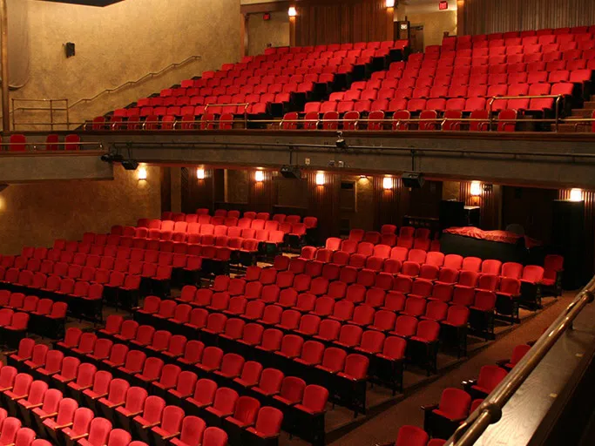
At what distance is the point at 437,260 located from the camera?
417 inches

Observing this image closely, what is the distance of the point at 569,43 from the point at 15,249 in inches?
432

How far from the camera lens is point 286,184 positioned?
15.8 metres

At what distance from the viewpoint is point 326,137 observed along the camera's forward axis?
1087 cm

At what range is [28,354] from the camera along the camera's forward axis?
829cm

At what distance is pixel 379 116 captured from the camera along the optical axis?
35.5 ft

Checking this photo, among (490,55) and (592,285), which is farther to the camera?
(490,55)

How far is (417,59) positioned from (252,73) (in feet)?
12.9

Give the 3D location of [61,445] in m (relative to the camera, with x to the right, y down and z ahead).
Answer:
(-2.19, 2.06, 6.52)

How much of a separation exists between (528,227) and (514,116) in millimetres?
3968

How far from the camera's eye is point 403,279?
30.6 feet

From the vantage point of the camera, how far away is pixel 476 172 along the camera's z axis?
9.11 m

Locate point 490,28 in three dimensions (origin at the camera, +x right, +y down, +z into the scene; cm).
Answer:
(403, -407, 1469)

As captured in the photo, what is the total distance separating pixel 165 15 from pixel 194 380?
12.4 meters

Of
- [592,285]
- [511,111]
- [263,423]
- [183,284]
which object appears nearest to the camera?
[592,285]

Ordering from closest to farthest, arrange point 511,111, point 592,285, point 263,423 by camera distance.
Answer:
point 592,285 < point 263,423 < point 511,111

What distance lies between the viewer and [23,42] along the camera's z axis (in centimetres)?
1470

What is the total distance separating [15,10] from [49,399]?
10.2m

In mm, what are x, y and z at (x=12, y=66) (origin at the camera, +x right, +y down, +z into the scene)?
(-5881, -3228, 14526)

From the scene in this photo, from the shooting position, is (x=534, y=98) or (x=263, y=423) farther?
(x=534, y=98)

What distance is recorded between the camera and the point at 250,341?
8.04m

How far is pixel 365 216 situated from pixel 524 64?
14.9 ft

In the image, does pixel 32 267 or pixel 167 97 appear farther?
pixel 167 97
